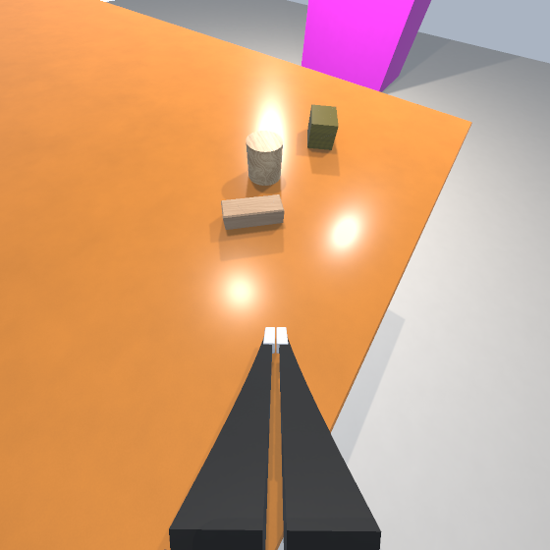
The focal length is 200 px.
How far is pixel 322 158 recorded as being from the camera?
278 millimetres

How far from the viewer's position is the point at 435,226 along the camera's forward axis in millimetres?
1099

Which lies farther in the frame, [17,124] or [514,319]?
[514,319]

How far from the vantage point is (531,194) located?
49.48 inches

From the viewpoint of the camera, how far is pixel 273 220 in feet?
0.698

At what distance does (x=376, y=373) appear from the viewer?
2.437 feet

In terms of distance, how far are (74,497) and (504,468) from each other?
3.534 ft

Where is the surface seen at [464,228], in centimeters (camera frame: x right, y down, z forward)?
(101.7, -25.1, 110.1)

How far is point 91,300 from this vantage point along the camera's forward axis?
171 millimetres

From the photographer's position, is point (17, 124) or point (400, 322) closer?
point (17, 124)

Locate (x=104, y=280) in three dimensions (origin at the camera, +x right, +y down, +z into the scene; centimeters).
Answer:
(-15.0, 0.5, 18.0)

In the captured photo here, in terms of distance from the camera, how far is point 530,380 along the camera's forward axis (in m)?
0.754

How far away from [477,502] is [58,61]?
147.2cm

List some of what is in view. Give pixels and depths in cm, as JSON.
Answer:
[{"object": "cylinder", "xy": [264, 157], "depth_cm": 21.7}, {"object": "block", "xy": [252, 211], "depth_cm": 20.0}]

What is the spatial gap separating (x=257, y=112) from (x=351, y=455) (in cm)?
90.9

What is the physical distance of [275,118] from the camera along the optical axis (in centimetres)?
32.3

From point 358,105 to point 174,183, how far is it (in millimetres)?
342

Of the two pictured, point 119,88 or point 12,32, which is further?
point 12,32
